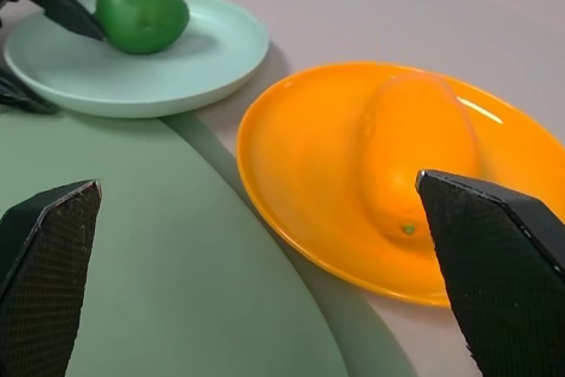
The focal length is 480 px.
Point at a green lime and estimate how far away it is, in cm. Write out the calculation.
Position in the image: (143, 16)
Endpoints: (96, 17), (189, 17)
Span in the image = 189 − 96 = 93 px
Real span ≈ 6.9 cm
Distance = focal length × real span / span in the image = 480 × 6.9 / 93 = 35.6 cm
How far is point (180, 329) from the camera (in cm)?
20.6
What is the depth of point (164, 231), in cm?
24.5
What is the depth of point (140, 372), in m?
0.192
